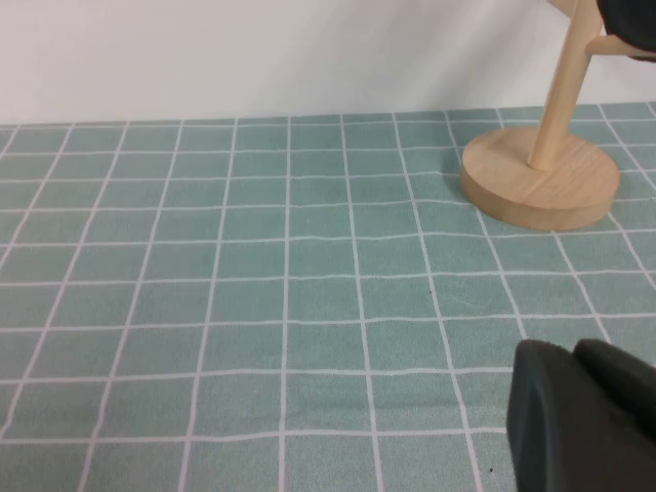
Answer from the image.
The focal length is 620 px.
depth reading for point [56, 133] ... 59.4 centimetres
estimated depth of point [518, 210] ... 46.2 centimetres
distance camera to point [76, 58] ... 55.6 centimetres
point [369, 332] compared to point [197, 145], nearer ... Point [369, 332]
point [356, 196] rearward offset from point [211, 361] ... 13.1 centimetres
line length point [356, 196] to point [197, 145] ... 16.7 centimetres
